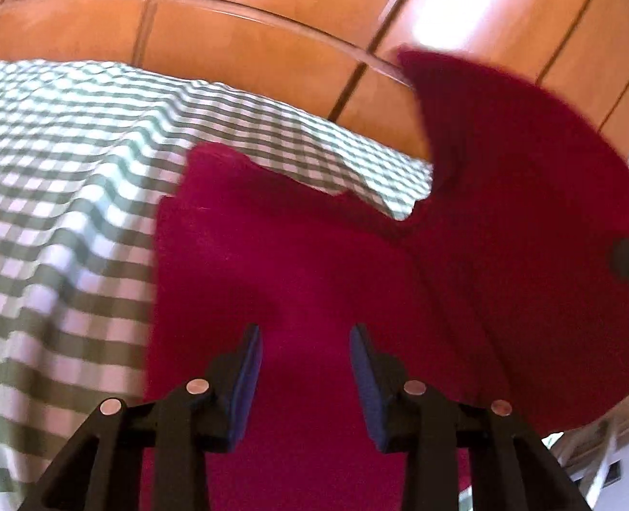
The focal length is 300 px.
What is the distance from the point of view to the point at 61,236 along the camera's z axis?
12.6 centimetres

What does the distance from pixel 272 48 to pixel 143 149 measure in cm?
32.6

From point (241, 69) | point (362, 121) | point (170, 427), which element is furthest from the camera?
point (362, 121)

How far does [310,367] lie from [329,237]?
110mm

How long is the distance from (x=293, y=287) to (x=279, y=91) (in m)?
0.424

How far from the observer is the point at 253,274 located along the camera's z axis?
0.613 ft

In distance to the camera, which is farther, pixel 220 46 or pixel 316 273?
pixel 220 46

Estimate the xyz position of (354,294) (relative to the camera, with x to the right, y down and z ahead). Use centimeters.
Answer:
(2.9, 2.8, 20.9)

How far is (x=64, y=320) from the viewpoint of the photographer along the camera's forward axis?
0.114m

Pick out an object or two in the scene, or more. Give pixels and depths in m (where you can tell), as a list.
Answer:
- crimson garment (305, 265): 0.209 m
- green-and-white checked cloth (26, 207)
- wooden cabinet wall (257, 24): 0.368 m

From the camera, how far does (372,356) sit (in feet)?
0.314

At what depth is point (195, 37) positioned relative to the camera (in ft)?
1.191

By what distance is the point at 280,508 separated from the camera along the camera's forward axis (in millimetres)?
103

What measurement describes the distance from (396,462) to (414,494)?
0.121 metres

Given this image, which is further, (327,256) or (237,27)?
(237,27)

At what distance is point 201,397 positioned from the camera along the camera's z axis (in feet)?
0.231

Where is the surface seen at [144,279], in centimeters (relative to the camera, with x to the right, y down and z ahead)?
(-10.4, 1.4, 15.9)

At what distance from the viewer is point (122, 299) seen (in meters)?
0.143
